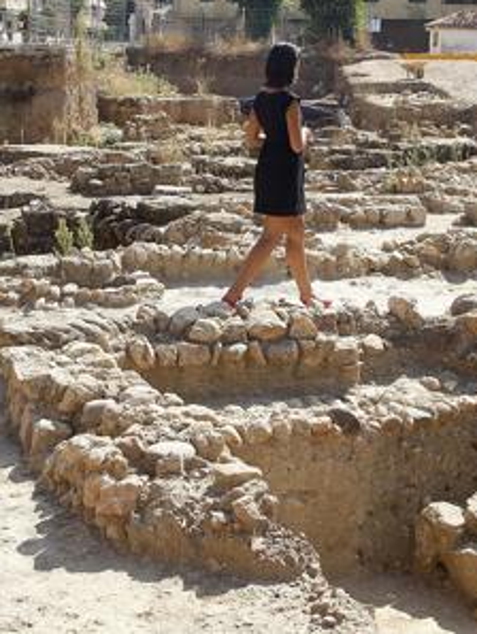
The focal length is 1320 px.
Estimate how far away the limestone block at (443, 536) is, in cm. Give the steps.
Opposite edges: (432, 502), (432, 571)
True size: about 31.9 cm
Apparent size = 571 - 502 = 69 px
Distance from the camera = focal length * true size / apparent size = 1320 * 31.9 / 69 = 610.3 cm
